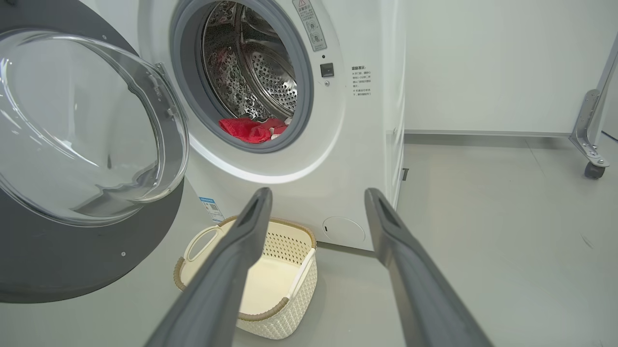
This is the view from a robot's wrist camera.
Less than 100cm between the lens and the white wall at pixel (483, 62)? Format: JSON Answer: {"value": true}
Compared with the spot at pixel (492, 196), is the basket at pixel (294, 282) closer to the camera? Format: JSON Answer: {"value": true}
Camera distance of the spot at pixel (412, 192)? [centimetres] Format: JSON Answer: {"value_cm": 74.9}
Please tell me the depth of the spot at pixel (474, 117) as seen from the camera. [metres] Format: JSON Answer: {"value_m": 0.824}
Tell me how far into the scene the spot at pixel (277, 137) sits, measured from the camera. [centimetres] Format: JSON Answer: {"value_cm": 48.8}
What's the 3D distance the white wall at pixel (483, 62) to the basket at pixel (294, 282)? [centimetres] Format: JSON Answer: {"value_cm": 84.0}
